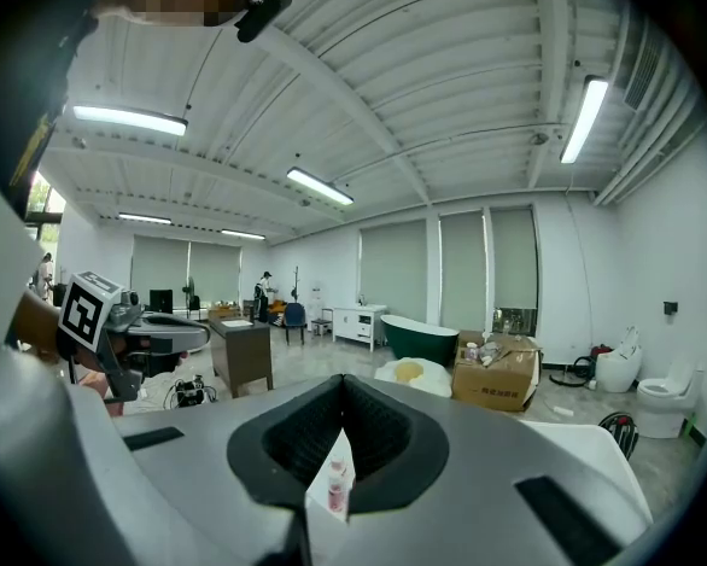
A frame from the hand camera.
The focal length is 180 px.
dist the spot at pixel <377, 175> to the spot at pixel <309, 245> in m?
=> 3.04
For this image, determine the depth of the spot at pixel <309, 245>. Answer in m.
=> 5.11
So how far away from us is the spot at pixel <491, 338> in this picture in m?
=> 2.02
Is the spot at pixel <317, 192> more distant from the camera than 2 meters? Write 1 for yes and 0 for no.
=> 1
